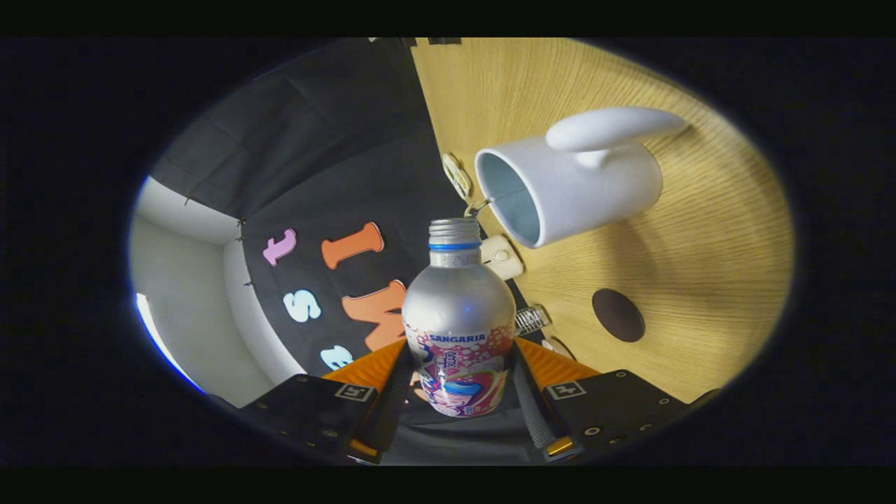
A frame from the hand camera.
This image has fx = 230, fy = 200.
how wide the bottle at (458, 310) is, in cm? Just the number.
5.3
